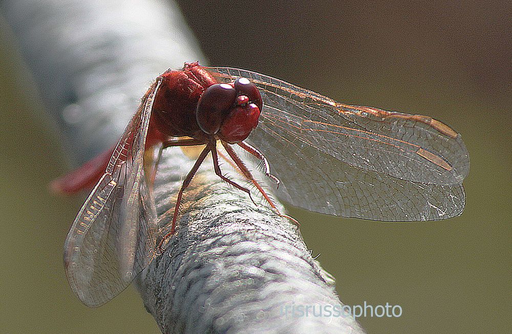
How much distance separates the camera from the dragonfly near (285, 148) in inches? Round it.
4 inches
